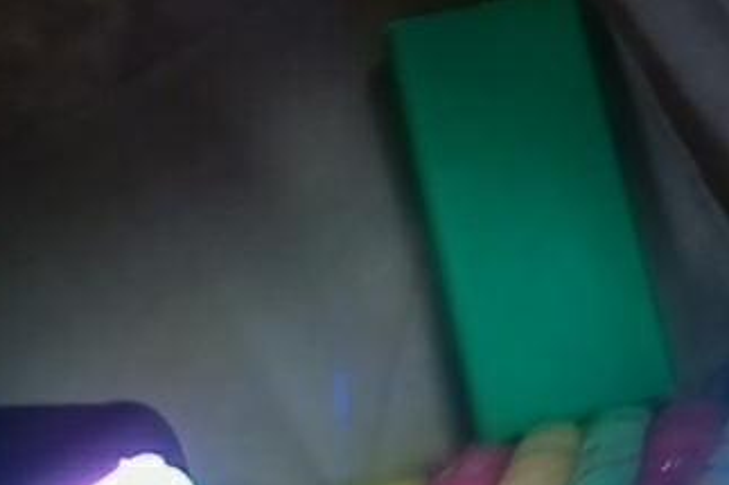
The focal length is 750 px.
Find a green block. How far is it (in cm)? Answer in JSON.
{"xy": [529, 213], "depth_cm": 11.0}
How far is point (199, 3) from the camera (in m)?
0.121
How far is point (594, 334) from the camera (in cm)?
10.6
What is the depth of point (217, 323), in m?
0.114
